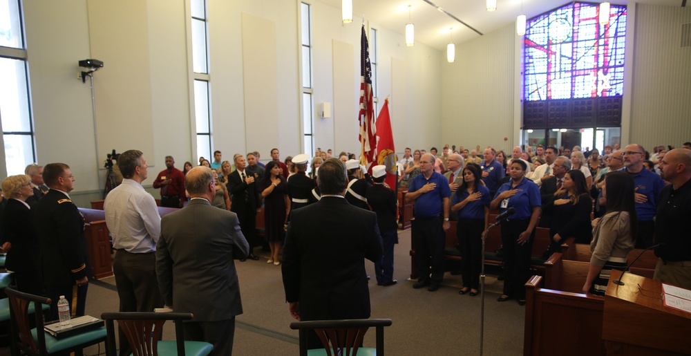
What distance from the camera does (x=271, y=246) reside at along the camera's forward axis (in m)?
6.30

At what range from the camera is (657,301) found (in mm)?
2131

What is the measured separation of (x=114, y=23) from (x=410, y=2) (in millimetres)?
8731

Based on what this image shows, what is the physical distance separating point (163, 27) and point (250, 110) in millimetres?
2711

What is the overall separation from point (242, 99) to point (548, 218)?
780 centimetres

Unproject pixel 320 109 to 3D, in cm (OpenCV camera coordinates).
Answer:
(-76, -205, 1269)

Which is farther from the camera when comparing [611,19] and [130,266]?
[611,19]

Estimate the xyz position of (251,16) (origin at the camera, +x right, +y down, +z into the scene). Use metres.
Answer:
(-2.36, -4.03, 10.59)

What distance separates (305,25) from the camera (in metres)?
12.3

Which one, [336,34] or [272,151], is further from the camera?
[336,34]

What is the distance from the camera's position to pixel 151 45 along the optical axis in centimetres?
869

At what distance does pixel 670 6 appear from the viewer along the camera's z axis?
1359 centimetres

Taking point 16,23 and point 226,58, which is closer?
point 16,23

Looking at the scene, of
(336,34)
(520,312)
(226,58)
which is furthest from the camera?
(336,34)

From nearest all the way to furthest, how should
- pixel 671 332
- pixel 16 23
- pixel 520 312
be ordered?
pixel 671 332
pixel 520 312
pixel 16 23

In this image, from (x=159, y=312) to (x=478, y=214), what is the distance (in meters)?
3.58

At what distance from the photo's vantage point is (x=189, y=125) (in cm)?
946

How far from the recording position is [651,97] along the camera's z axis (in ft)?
46.6

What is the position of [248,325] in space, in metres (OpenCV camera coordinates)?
(-0.93, 1.42, 4.07)

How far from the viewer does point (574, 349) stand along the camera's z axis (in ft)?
9.32

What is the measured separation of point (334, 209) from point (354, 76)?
12166 millimetres

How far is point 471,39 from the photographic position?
1784cm

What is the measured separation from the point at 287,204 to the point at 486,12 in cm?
1230
